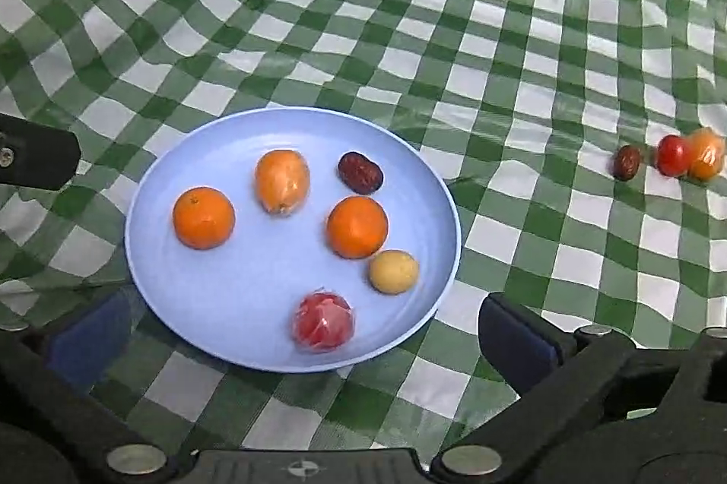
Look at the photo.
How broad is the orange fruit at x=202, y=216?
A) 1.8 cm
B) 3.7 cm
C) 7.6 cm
B) 3.7 cm

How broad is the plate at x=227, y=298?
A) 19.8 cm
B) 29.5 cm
A) 19.8 cm

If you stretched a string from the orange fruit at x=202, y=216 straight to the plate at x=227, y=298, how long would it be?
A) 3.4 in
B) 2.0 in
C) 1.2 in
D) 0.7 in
B) 2.0 in

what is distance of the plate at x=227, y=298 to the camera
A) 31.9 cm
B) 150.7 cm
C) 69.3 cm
A) 31.9 cm

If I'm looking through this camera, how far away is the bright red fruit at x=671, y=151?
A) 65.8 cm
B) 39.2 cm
B) 39.2 cm

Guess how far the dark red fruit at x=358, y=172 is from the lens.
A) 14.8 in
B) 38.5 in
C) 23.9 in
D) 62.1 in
A) 14.8 in

